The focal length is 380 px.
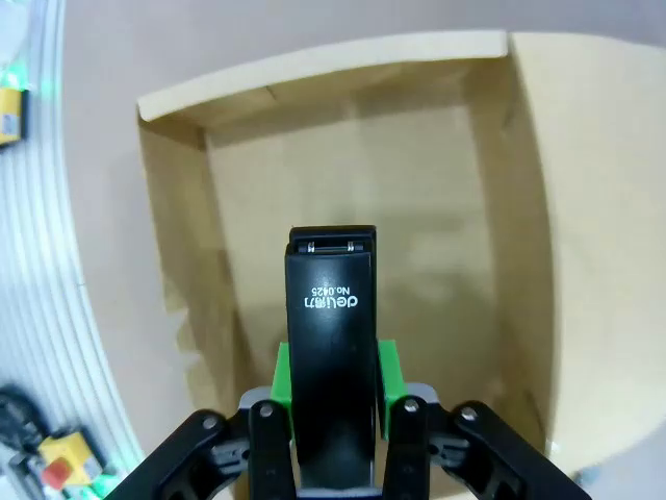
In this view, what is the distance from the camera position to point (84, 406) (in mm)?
433

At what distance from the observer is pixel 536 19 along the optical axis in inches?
8.29

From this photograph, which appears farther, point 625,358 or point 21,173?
point 21,173

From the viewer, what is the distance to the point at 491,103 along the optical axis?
18.9 centimetres

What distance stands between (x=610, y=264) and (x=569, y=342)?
0.04 m

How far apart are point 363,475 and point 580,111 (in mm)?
183

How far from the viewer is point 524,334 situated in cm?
19.8

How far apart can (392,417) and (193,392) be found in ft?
0.39

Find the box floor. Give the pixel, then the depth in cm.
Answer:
(428, 186), 23.5 cm

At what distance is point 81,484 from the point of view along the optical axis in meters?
0.39

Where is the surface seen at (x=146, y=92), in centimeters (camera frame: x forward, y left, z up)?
(23.6, 13.9, 12.1)

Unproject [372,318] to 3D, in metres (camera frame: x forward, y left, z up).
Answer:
(0.119, -0.012, -0.020)

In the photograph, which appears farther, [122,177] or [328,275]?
[122,177]

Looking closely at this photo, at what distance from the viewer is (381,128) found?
232 mm

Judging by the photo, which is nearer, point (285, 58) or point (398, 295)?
point (285, 58)

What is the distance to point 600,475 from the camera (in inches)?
10.13

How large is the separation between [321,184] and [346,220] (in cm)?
2.8

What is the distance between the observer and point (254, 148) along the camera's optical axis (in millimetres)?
238

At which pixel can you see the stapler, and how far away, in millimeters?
(330,332), 119 millimeters
